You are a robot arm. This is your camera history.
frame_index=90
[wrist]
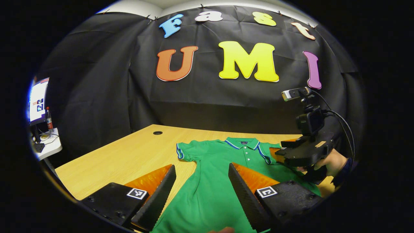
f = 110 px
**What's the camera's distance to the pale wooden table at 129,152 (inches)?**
11.5 in

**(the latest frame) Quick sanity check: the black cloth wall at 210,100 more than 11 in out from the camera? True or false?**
True

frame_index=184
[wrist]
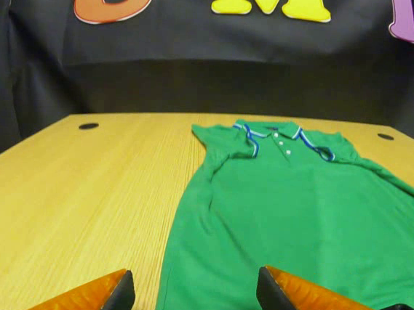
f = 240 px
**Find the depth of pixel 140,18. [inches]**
20.7 in

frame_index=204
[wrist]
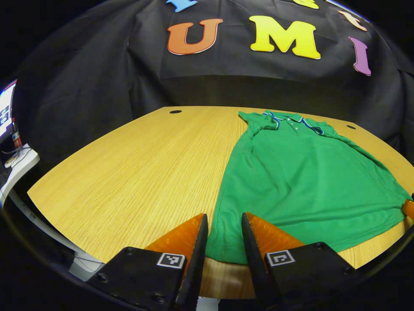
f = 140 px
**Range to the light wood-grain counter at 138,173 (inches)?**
8.5 in

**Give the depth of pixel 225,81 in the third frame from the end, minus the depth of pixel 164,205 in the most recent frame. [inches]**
14.6 in

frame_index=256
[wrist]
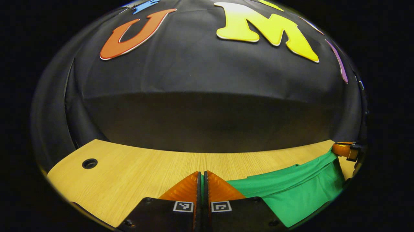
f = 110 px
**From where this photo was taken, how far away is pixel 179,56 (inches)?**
6.0 in

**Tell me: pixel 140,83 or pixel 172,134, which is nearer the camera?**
Pixel 140,83

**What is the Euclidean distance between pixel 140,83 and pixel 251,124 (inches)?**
9.6 in

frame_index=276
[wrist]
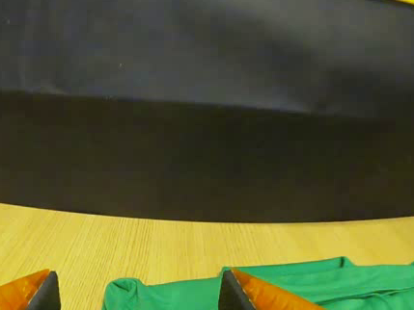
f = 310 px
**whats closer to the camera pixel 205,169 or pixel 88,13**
Pixel 88,13

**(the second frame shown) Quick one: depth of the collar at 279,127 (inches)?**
20.3 in

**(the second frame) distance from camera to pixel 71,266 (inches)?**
6.1 in

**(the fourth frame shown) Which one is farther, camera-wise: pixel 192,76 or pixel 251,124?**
Pixel 251,124

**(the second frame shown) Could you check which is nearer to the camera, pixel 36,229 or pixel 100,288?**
Pixel 100,288

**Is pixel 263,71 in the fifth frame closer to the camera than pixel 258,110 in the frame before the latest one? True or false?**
False

